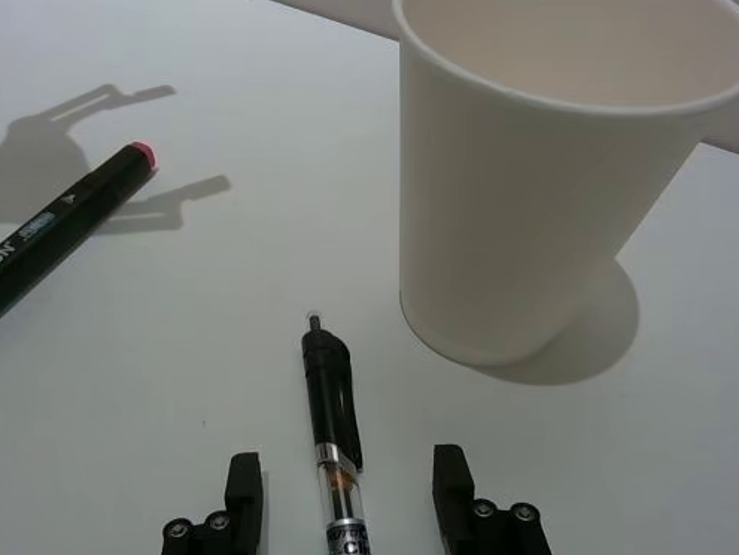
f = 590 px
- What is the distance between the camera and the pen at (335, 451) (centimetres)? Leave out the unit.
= 18.3
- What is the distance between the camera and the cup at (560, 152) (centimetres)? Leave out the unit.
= 13.1
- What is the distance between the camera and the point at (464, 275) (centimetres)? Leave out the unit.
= 18.2
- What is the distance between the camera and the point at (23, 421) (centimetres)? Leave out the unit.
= 18.9
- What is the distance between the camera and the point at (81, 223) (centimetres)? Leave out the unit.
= 23.6
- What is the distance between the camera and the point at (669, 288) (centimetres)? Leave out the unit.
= 25.8
